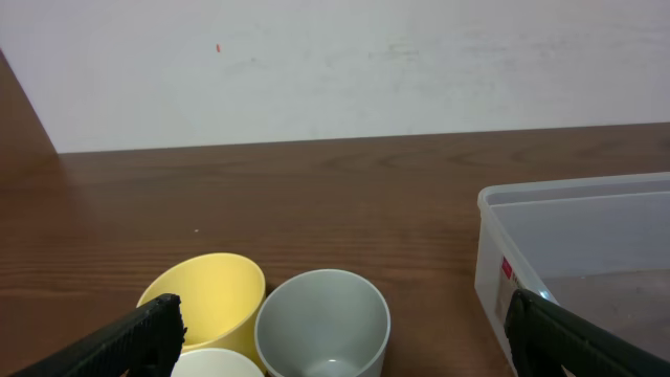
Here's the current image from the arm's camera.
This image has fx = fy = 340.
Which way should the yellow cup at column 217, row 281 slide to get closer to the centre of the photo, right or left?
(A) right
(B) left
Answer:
(A)
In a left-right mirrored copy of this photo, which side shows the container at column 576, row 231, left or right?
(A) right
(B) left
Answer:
(B)
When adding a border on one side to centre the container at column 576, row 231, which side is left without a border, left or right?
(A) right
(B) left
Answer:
(B)
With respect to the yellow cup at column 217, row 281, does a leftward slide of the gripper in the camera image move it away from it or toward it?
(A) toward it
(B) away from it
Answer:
(A)
